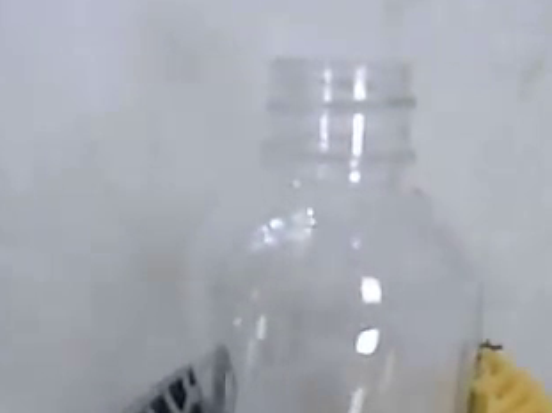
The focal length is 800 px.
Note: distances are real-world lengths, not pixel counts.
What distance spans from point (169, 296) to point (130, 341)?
1.1 centimetres

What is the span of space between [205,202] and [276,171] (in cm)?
1.5

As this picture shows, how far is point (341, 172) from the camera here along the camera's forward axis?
0.153 m

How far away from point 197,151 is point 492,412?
7.2cm

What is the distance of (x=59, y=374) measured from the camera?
154mm

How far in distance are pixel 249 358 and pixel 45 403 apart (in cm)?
4.6

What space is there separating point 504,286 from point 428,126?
0.032 metres

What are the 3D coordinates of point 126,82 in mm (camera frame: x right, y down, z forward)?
(-28, -24, 157)

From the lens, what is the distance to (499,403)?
0.126 metres

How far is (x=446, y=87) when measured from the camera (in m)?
0.147

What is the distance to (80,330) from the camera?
154mm

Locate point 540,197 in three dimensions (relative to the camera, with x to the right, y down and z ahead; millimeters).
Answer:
(48, -2, 143)

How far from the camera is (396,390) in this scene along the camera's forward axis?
133mm

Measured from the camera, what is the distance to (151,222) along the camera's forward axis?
154mm

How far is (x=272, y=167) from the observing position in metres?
0.153

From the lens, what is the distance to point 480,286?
143 mm

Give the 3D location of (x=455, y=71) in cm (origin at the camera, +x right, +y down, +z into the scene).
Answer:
(3.3, -2.5, 14.7)

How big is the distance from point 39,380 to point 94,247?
2.8cm
